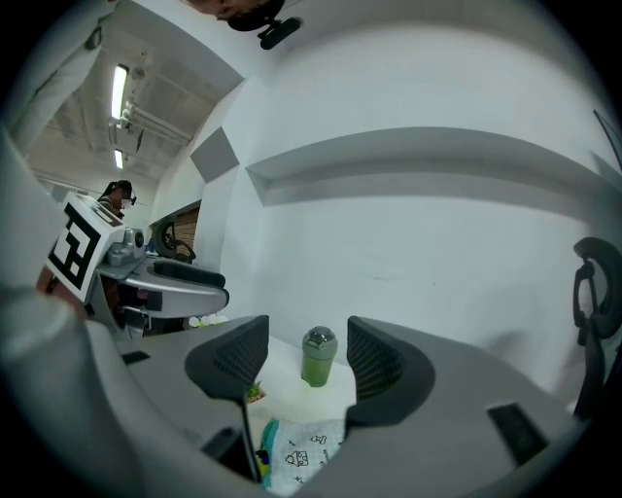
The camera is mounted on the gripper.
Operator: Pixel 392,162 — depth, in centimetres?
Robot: 46.7 cm
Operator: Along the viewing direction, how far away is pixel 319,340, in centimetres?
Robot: 30.2 cm
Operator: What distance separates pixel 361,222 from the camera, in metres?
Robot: 0.506 m
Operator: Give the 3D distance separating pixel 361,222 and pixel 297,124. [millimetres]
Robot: 470 mm
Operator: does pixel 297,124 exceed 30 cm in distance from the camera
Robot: yes
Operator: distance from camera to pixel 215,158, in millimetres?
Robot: 629 mm
